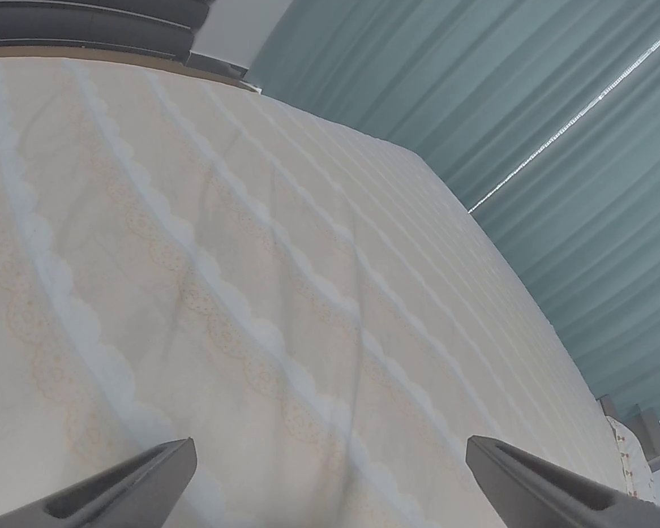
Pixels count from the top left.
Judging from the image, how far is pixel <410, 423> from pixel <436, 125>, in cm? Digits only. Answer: 151.1
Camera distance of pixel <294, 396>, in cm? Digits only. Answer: 14.3
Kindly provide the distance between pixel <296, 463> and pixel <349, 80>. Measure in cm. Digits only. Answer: 186.7
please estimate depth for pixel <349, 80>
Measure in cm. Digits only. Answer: 157.8
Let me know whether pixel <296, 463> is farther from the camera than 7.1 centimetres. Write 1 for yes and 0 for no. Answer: 1
